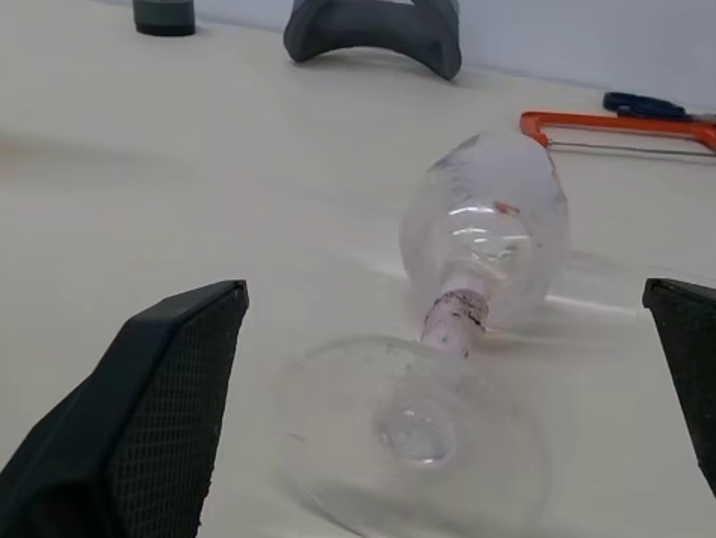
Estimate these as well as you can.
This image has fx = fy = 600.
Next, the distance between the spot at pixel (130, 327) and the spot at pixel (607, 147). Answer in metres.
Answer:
Roughly 0.443 m.
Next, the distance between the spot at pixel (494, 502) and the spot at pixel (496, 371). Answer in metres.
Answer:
Roughly 0.055 m.
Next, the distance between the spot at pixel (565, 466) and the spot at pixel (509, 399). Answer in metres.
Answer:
Roughly 0.029 m.
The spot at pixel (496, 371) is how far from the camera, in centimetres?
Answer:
Roughly 22.0 cm.
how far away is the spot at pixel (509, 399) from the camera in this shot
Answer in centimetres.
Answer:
Roughly 20.7 cm.
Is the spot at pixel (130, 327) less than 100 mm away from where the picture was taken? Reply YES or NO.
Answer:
YES.
